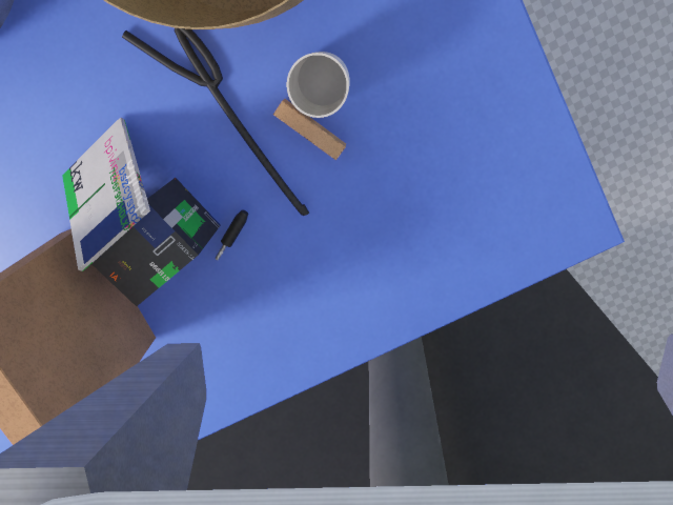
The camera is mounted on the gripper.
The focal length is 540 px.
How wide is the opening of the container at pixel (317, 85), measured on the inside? 3.9 cm.
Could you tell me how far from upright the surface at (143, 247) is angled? 90 deg.
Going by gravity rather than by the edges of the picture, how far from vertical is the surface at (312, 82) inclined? 90 deg.
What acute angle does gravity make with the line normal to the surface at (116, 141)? 49 deg.
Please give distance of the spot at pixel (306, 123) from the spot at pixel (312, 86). 2.8 cm.
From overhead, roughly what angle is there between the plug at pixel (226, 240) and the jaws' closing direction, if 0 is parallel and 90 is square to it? 57 deg.
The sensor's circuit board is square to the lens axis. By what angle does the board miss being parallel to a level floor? 22 deg.
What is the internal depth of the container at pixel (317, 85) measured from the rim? 4.8 cm.
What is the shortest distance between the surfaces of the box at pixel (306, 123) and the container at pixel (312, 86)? 0.9 cm.
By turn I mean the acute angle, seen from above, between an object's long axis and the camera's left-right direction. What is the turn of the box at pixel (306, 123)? 36 deg.
